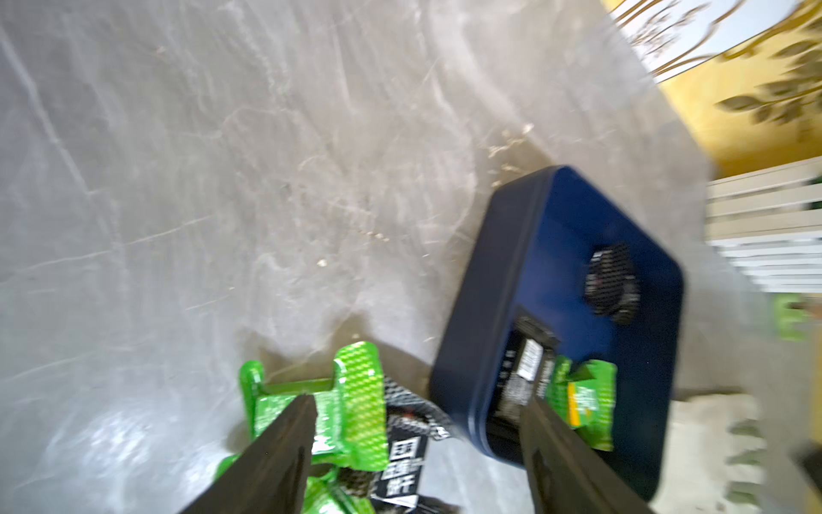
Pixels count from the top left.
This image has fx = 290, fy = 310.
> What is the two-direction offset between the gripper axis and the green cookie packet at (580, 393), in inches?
right by 5.5 in and down by 4.8 in
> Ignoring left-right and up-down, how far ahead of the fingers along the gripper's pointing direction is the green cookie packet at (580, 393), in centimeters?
10.0 cm
